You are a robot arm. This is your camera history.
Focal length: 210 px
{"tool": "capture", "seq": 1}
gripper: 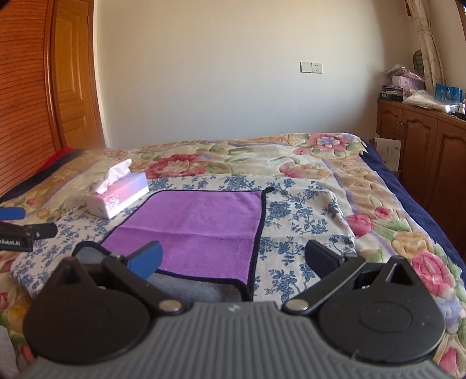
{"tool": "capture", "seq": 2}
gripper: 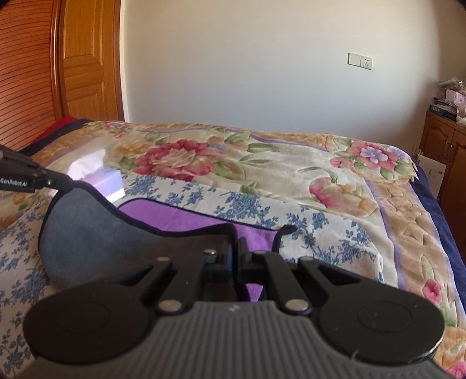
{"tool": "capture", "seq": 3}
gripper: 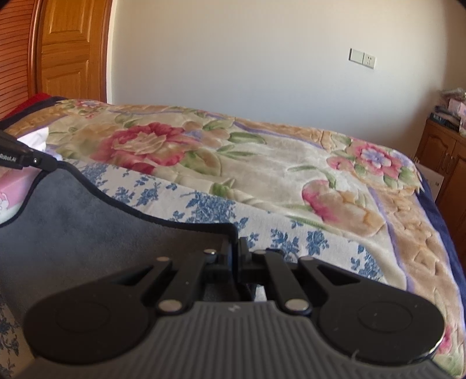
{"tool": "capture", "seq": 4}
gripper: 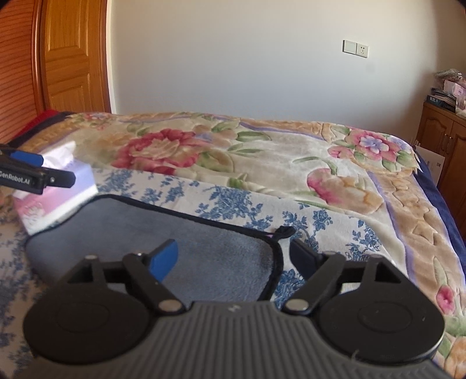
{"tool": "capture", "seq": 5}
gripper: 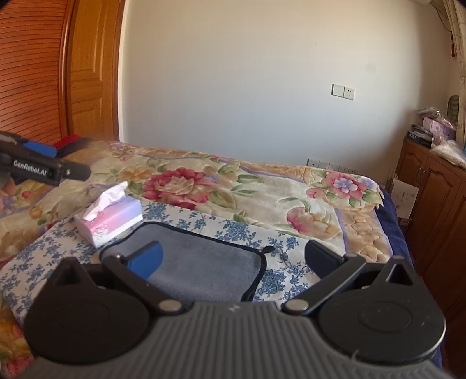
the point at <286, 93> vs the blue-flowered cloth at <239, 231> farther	the point at <286, 93>
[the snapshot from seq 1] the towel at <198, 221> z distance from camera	397 mm
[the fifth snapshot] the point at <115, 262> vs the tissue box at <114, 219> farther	the tissue box at <114, 219>
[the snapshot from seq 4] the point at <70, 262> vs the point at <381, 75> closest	the point at <70, 262>
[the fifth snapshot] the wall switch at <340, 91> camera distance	1279 mm
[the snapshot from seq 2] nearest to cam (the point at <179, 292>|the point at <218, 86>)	the point at <179, 292>
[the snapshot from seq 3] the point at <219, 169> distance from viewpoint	409 mm
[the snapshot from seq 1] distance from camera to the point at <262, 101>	1546 mm
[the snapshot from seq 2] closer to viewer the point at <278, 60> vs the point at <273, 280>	the point at <273, 280>
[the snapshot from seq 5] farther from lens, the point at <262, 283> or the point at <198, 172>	the point at <198, 172>
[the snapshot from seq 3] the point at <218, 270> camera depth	90 mm
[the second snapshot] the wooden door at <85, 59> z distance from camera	1114 mm
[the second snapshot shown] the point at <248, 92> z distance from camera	1397 mm
